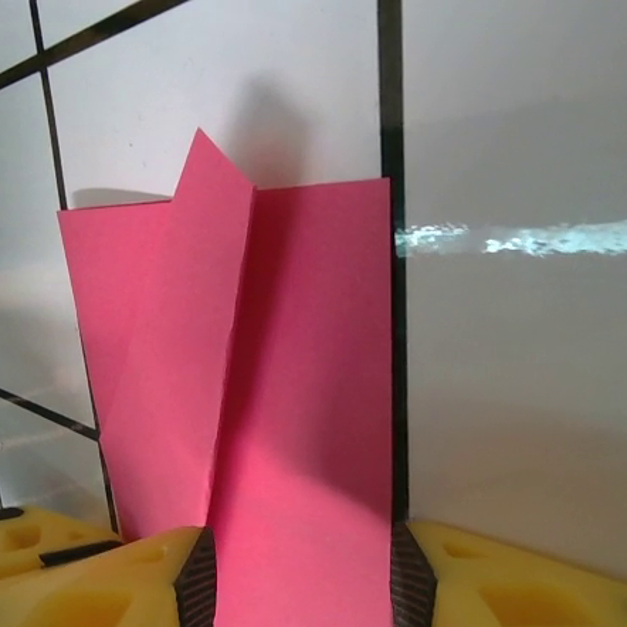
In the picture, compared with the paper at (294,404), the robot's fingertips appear lower.
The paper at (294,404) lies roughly 1 inch from the fingertips.
